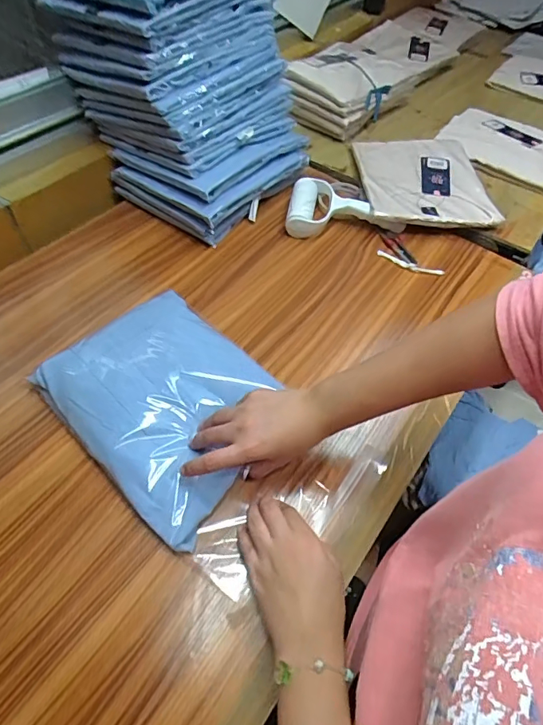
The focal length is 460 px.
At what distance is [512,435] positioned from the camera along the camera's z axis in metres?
1.076

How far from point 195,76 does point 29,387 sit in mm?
464

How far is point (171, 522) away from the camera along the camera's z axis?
1.509 feet

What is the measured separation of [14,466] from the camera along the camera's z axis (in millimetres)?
506

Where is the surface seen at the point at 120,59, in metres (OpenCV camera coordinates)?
(-0.197, -0.398, 0.592)

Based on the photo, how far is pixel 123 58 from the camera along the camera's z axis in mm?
587

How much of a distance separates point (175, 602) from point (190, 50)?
0.651 metres

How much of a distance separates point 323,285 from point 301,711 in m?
0.520

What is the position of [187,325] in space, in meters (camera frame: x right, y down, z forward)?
(-0.104, -0.048, 0.584)

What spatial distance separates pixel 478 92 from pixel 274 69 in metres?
0.689

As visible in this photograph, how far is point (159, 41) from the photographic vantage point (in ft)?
1.832

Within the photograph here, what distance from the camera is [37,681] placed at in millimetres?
404

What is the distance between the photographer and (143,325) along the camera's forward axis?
0.572 m

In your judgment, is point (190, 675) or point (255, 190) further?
point (255, 190)

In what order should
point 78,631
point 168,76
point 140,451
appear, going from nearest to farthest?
point 78,631 → point 140,451 → point 168,76

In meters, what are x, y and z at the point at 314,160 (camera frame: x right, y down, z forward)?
(0.083, -0.387, 0.862)

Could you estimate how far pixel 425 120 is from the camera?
3.322 ft

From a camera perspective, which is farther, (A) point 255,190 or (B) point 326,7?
(B) point 326,7

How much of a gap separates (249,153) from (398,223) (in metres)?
0.263

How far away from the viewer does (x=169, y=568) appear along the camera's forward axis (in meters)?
0.454

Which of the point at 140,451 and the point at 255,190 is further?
the point at 255,190

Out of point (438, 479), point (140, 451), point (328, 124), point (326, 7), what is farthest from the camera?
point (326, 7)

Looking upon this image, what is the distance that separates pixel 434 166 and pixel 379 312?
363 millimetres
